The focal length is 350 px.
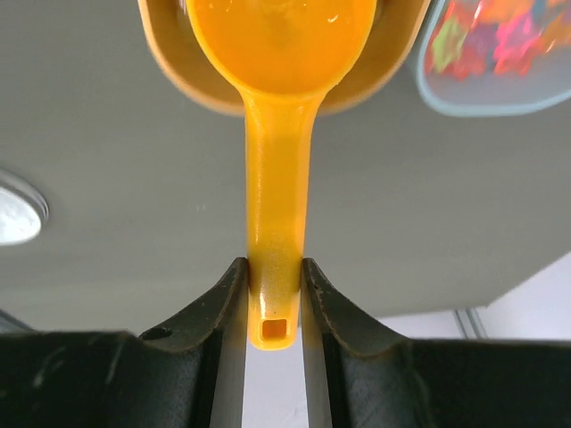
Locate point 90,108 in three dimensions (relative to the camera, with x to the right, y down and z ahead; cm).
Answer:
(-10.9, -6.1, 19.3)

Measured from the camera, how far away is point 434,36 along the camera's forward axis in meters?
0.159

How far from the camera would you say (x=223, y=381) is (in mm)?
73

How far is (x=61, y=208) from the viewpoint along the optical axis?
0.260m

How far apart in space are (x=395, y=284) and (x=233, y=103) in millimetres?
405

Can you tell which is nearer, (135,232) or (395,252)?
(135,232)

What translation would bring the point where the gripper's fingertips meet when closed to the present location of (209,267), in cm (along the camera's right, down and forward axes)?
(-7.6, 3.3, 21.8)

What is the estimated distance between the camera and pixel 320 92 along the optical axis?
0.087 meters

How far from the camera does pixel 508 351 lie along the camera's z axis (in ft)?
0.109

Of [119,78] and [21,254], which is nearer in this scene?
[119,78]

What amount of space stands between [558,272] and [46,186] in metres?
0.602

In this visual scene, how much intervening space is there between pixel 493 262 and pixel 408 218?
0.673 ft

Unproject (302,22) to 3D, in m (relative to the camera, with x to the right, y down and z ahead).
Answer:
(0.004, -0.045, 0.080)

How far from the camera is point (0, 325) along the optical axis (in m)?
0.432

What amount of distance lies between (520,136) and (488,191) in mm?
67

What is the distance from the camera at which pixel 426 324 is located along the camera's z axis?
0.646 meters

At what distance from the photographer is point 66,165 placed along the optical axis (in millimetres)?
226

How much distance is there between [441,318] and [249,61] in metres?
0.685

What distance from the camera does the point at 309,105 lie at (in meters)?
0.091

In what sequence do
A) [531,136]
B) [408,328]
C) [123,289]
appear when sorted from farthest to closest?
[408,328] > [123,289] > [531,136]

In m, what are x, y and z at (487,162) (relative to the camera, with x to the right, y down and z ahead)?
(0.162, -0.044, 0.278)

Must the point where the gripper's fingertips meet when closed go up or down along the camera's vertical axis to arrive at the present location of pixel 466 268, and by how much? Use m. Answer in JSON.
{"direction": "down", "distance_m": 0.049}

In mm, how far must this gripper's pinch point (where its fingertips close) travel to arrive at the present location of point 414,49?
111

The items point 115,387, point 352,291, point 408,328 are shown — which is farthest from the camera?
point 408,328

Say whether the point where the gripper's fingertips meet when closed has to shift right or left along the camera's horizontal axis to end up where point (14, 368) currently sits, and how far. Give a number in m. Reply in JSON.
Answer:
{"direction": "left", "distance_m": 0.021}

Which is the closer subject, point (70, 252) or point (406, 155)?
point (406, 155)

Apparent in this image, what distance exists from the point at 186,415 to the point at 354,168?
0.229 metres
